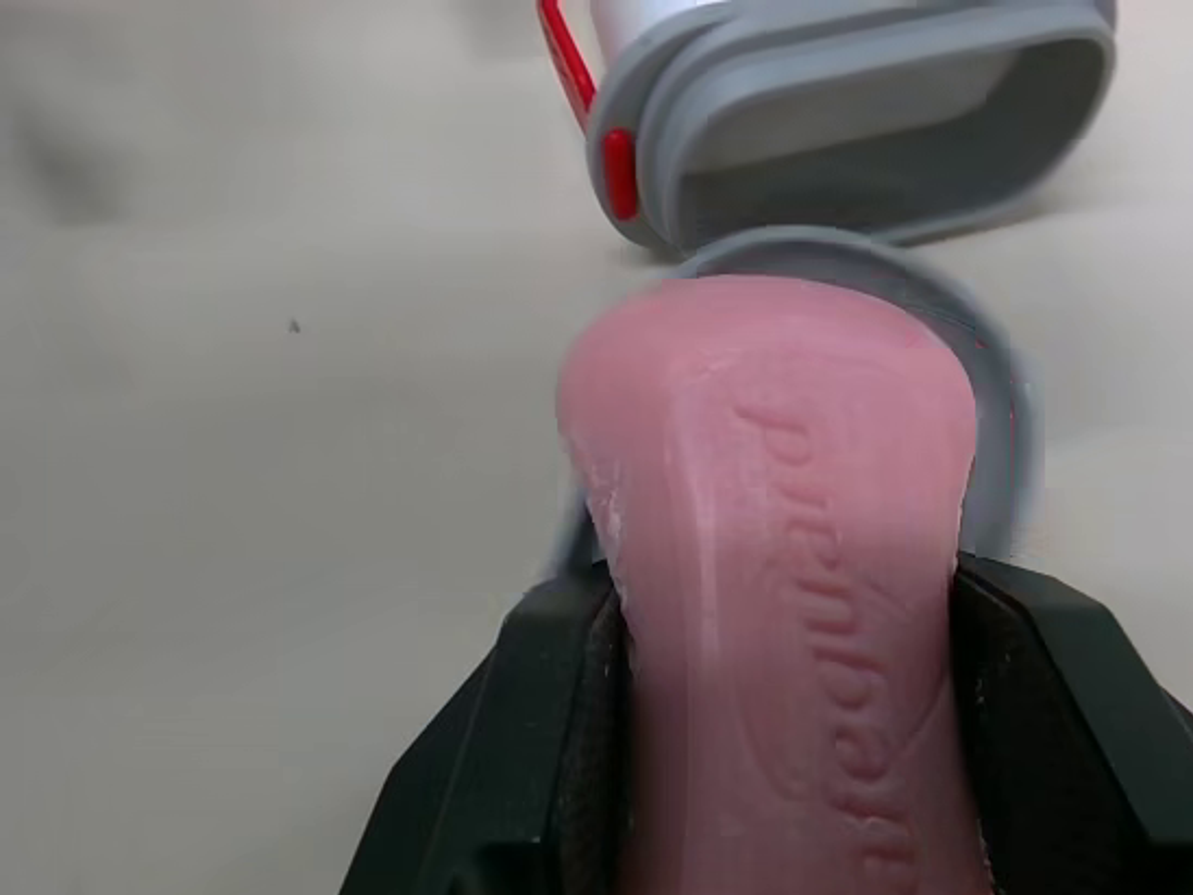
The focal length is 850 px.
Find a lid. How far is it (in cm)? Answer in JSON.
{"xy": [898, 120], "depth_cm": 12.5}
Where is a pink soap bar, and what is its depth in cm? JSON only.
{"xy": [771, 434], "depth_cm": 8.4}
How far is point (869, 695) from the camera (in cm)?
7.7
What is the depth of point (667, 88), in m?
0.114
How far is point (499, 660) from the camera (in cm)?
6.8
